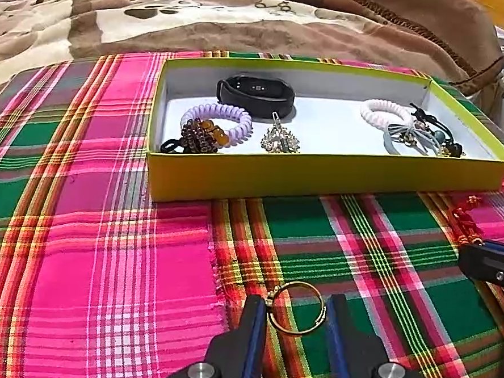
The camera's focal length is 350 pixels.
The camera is 14.2 cm above the table.
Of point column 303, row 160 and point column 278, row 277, point column 278, row 277 is lower.
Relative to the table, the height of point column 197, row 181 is 1.5 cm.
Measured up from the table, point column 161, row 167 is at 2.6 cm.
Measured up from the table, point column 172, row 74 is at 1.9 cm.
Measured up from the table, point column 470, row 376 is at 0.0 cm.
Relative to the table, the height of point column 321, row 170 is 2.1 cm.
